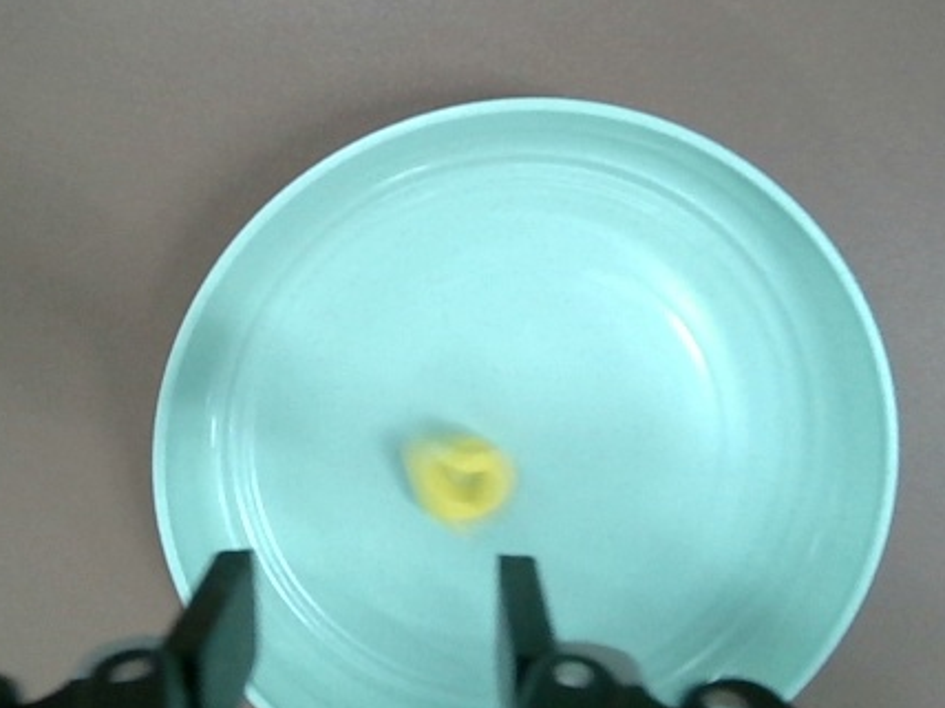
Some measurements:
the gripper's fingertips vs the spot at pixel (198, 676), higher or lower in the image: higher
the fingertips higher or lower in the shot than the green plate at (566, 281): lower
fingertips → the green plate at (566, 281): 110 mm
